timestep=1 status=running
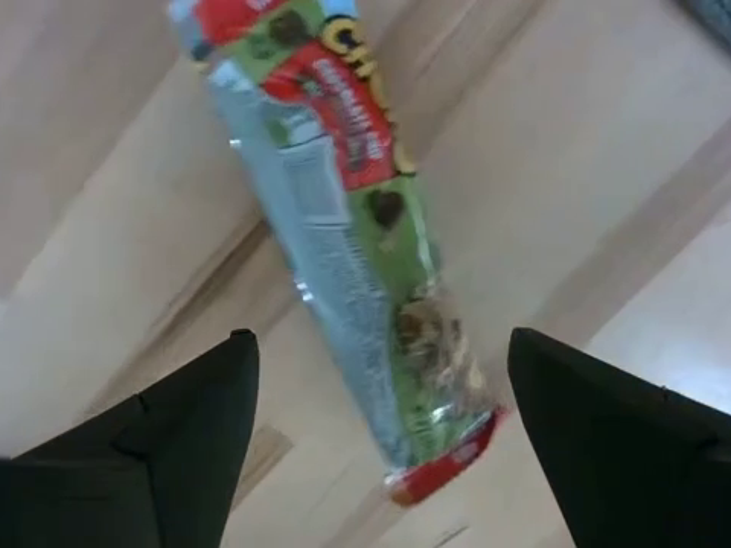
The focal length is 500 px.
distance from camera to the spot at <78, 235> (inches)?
4.7 inches
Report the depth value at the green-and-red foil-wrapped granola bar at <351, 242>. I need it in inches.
4.1 inches
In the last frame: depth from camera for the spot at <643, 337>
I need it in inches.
5.7 inches
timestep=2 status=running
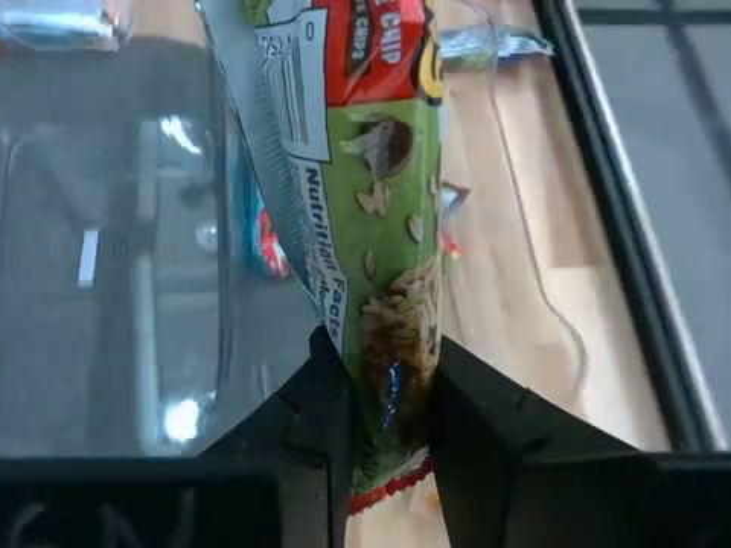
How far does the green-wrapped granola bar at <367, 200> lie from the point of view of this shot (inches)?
2.9 inches
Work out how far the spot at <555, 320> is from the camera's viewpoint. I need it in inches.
14.1 inches
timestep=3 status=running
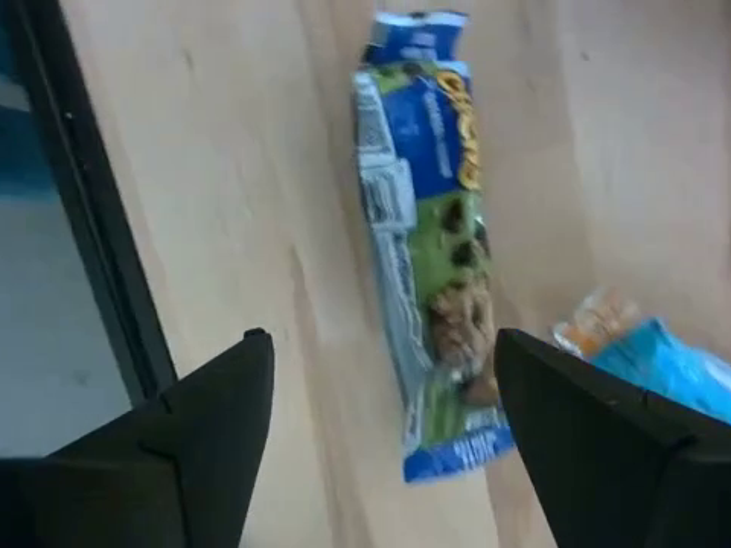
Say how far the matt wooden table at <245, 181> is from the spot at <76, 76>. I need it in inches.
2.5 inches
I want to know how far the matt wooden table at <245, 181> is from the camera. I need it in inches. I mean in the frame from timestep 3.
6.1 inches
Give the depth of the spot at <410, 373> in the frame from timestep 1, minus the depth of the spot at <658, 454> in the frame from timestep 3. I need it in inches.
2.2 inches
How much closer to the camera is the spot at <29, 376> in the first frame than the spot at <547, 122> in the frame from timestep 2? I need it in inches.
11.3 inches
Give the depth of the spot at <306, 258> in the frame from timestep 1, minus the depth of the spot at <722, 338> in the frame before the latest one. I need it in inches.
-49.1 inches
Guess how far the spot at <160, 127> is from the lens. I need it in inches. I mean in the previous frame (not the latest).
14.3 inches
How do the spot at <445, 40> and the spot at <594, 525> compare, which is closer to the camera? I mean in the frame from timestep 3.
The spot at <594, 525>
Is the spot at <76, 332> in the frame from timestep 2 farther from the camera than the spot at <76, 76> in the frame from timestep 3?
Yes
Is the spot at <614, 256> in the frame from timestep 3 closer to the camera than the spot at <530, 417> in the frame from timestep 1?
No
